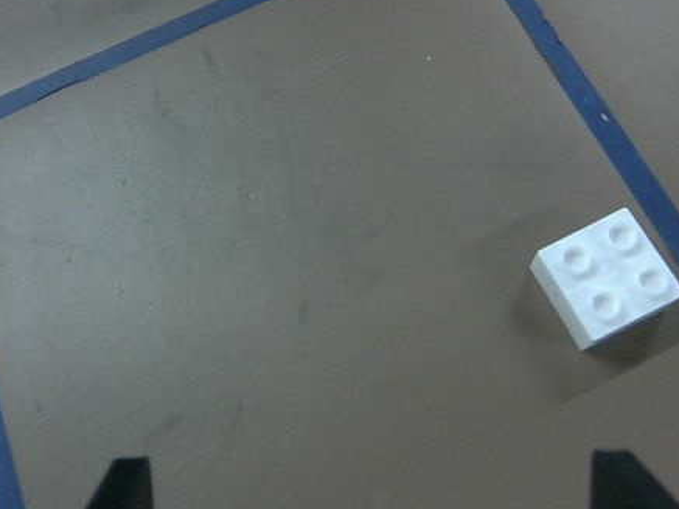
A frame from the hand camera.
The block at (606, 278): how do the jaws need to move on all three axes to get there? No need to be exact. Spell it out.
Right three inches; up one inch; forward two inches.

